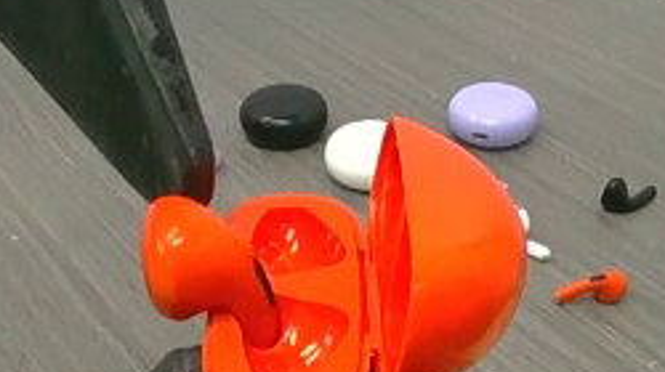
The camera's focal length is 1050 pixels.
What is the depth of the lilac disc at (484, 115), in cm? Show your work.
Actual size: about 4.8 cm
Edges: (448, 115), (538, 115)
Size in the image = 538 - 448 = 90 px
Depth = focal length * actual size / size in the image = 1050 * 4.8 / 90 = 56.0 cm
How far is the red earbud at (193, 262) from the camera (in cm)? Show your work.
Actual size: about 1.7 cm
Edges: (142, 244), (272, 291)
Size in the image = sqrt((272 - 142)^2 + (291 - 244)^2) = 138 px
Depth = focal length * actual size / size in the image = 1050 * 1.7 / 138 = 12.9 cm
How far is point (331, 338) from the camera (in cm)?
13.1
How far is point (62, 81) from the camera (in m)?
0.153
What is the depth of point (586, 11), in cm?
70.3
